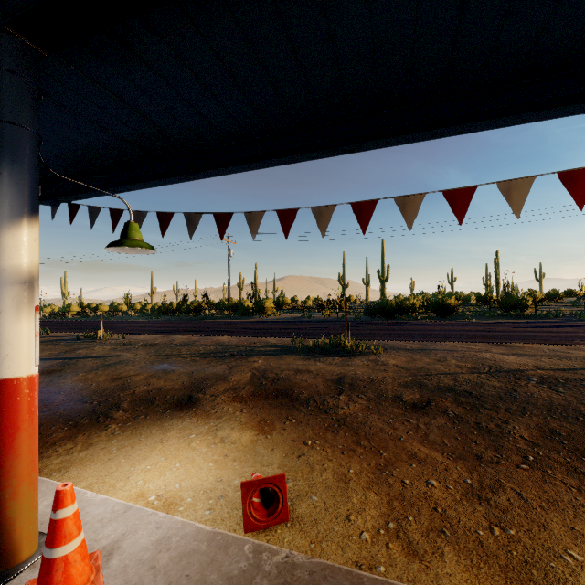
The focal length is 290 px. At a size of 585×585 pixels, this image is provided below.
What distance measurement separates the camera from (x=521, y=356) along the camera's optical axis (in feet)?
27.1

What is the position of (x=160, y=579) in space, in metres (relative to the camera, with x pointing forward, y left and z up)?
(2.02, 0.91, -1.98)

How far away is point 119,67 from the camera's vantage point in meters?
2.73

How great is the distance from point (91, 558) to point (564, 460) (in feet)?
16.5

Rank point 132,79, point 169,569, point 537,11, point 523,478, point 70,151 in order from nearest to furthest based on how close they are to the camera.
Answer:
point 169,569, point 537,11, point 132,79, point 523,478, point 70,151

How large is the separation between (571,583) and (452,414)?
2819 millimetres

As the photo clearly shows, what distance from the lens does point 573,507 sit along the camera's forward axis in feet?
9.33

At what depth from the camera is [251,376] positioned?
733cm

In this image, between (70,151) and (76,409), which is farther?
(76,409)

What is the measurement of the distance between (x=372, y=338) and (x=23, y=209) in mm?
11154

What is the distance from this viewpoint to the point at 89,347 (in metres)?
12.1

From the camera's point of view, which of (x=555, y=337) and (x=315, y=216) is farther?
(x=555, y=337)

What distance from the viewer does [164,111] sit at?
11.1 feet

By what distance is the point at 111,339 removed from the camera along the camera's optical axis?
1420 cm

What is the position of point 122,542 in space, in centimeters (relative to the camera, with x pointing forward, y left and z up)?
(233, 136, -199)

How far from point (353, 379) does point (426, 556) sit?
433cm

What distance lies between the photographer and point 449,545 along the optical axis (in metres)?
2.47

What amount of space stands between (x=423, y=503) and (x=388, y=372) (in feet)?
14.5

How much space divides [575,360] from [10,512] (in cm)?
1099

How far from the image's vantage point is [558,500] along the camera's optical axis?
294 cm

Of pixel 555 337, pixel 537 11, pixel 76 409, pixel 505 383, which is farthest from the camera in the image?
pixel 555 337

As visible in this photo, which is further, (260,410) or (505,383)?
(505,383)

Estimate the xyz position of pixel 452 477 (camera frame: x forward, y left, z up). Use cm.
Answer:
(333, -182, -211)
